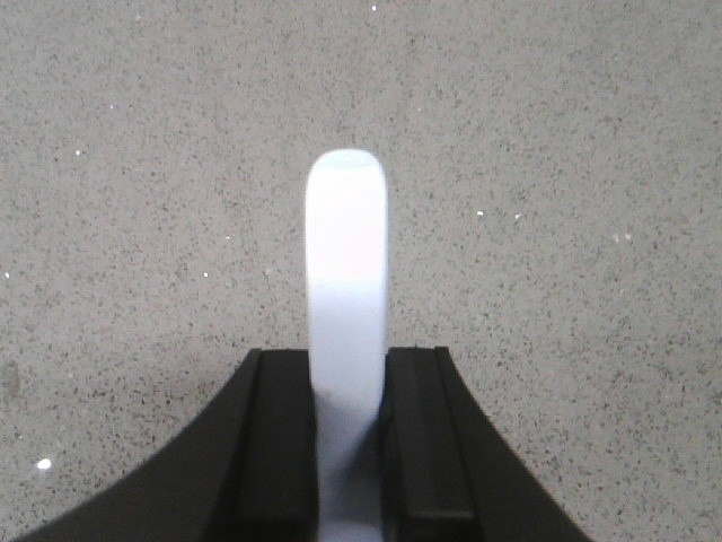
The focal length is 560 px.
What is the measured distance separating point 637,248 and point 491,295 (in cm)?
10.5

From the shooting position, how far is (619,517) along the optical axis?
11.72 inches

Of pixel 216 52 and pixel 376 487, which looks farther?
pixel 216 52

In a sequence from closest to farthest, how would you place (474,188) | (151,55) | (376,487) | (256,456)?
1. (256,456)
2. (376,487)
3. (474,188)
4. (151,55)

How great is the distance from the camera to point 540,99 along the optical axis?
1.395 feet

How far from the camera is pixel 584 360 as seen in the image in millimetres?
335

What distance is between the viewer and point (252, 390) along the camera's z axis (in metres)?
0.094

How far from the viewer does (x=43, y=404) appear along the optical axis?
12.56 inches

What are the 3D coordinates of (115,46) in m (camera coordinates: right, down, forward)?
(-0.182, -0.160, 0.444)

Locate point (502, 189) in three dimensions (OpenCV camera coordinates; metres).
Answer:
(0.108, -0.042, 0.389)

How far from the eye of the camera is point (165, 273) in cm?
35.7

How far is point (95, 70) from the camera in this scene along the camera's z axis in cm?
43.2

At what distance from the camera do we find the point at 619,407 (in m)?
0.324

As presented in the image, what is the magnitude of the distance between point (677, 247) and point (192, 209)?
12.69 inches

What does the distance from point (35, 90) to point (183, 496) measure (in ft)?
1.444

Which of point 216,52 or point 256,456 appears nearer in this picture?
point 256,456

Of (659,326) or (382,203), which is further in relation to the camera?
(659,326)

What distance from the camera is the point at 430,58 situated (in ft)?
1.456

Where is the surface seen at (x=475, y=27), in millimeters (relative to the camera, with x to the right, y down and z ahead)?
(105, -182, 459)

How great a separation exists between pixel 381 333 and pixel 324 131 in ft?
1.094

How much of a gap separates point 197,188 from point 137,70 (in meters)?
0.122

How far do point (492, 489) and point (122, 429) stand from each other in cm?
28.8

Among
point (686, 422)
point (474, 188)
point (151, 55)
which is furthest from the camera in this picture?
point (151, 55)
